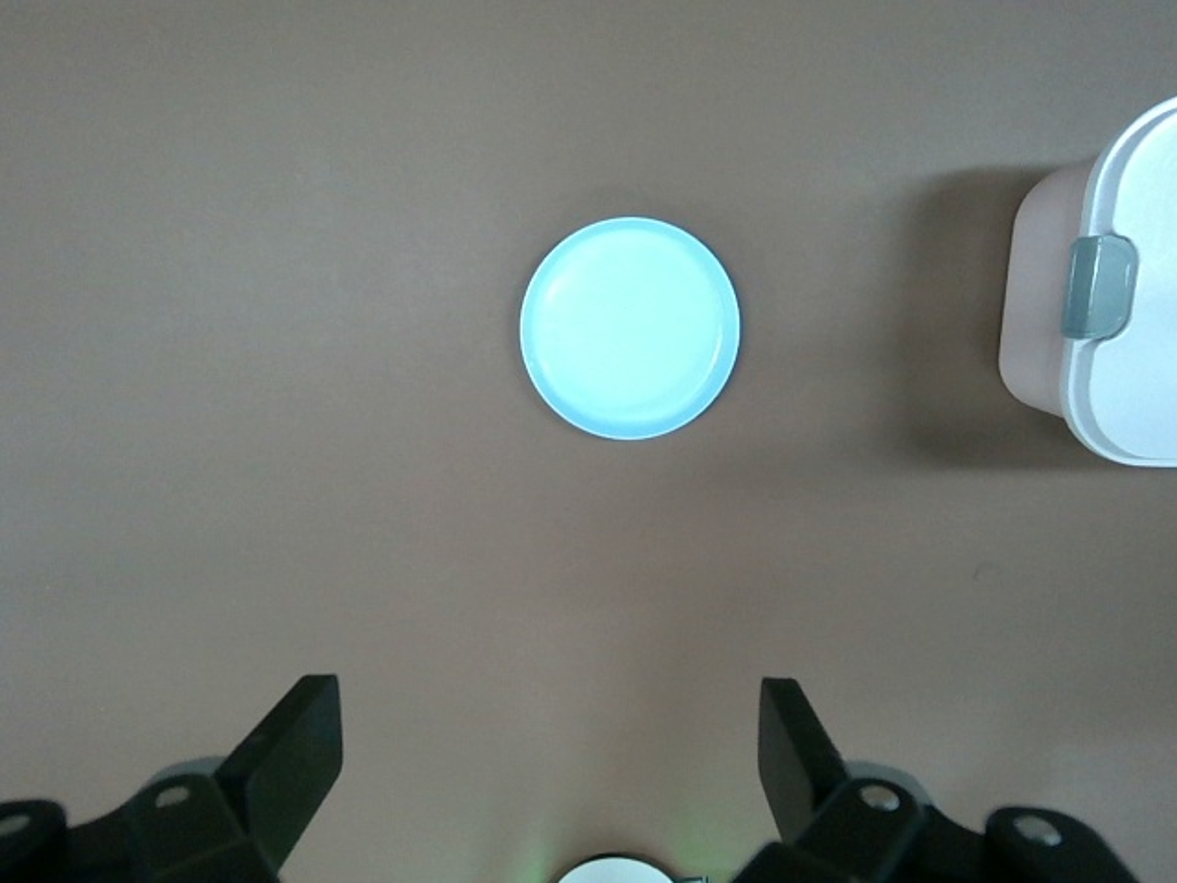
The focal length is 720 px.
**Planning a pinch grasp on the empty blue plate: how wide is it? Answer in a sentence.**
It measures about 7.4 inches.

**Quick one: depth of the white box? Tell me briefly.**
About 18.4 inches.

